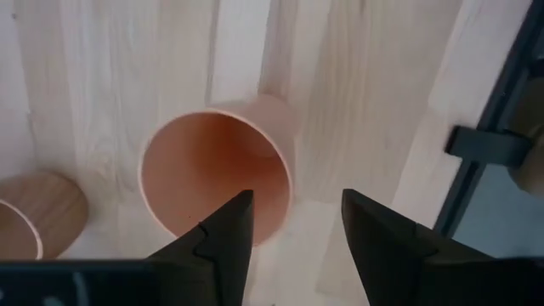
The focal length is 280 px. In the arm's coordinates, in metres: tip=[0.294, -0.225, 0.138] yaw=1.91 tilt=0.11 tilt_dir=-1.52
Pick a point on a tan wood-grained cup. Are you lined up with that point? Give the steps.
Tan wood-grained cup: at (38, 212)
Going straight down, the gripper lands at: (303, 126)
Gap right in the image ≈ -0.241 m
Gap up in the image ≈ -0.076 m
Image right, in the arm's axes = (cos(yaw), sin(yaw)) = (cos(1.91), sin(1.91)) = (-0.333, 0.943)
Image up, in the arm's axes = (-sin(yaw), cos(yaw)) = (-0.943, -0.333)
Move = gap right · image right + gap up · image up = -0.241 · (-0.333, 0.943) + (-0.076) · (-0.943, -0.333) = (0.152, -0.202) m
New position = tip + move = (0.294, -0.225) + (0.152, -0.202) = (0.446, -0.427) m
Length of the move = √(0.152² + (-0.202)²) = 0.253 m
Lined up (within 0.02 m)? 0.253 ≥ 0.02, so no
